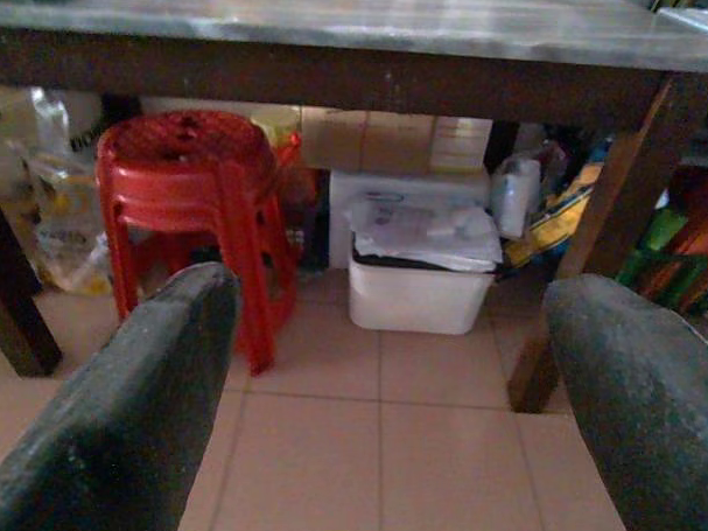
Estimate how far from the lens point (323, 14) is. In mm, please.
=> Around 527 mm.
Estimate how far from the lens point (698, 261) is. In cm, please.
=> Estimated at 102.0 cm.
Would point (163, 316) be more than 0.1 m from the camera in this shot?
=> no
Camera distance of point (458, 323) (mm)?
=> That's 1061 mm.
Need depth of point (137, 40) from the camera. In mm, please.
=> Around 519 mm.
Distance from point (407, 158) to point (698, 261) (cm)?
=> Just about 66.7 cm.
